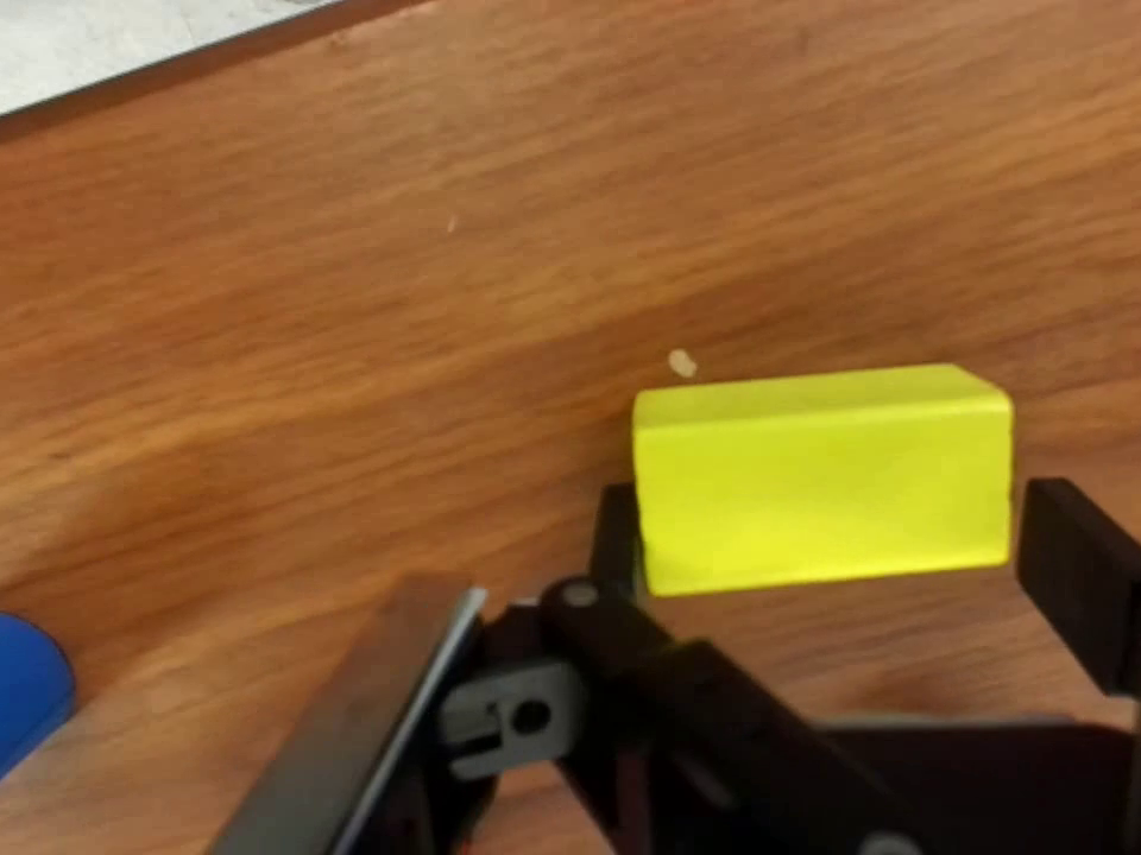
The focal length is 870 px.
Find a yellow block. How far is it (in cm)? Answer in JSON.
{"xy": [829, 476], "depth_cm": 14.0}
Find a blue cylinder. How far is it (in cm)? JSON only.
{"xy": [5, 684], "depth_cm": 16.8}
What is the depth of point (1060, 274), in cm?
16.3
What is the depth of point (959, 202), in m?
0.158
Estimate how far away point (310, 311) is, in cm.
16.1
